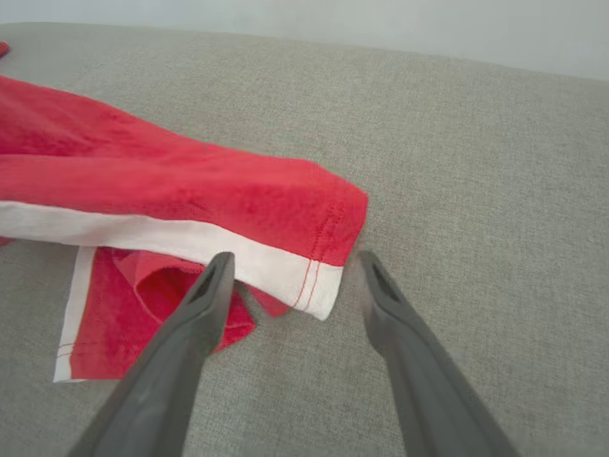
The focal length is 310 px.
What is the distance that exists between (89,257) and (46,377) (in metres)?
0.067

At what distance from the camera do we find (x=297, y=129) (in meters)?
0.231

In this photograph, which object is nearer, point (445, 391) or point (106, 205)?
point (445, 391)

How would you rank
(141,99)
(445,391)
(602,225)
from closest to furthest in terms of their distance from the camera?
(445,391)
(602,225)
(141,99)

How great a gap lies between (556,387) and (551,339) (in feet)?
0.072

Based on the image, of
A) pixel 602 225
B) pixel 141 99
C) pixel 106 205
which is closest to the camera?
pixel 106 205

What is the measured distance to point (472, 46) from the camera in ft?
1.318

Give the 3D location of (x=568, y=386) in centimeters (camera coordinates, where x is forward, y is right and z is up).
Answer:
(13.9, 12.3, -7.4)

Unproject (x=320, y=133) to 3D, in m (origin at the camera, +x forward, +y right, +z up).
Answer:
(0.227, 0.012, 0.069)

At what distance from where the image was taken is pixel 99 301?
16.8 centimetres

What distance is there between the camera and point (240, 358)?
153mm

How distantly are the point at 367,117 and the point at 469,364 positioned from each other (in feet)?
0.579

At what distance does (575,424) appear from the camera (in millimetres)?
132

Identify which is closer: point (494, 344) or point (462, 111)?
point (494, 344)

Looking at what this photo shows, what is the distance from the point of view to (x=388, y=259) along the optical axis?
17.3 centimetres

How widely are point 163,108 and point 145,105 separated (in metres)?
0.019

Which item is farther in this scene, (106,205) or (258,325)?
(258,325)

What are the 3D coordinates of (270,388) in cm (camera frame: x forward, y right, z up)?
(14.6, -1.6, -7.5)

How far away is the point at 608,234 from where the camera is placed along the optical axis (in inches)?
6.92

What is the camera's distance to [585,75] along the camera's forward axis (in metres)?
0.380

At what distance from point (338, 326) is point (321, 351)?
1.5cm

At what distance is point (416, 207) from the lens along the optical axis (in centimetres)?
19.0

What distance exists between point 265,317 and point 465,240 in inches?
4.72
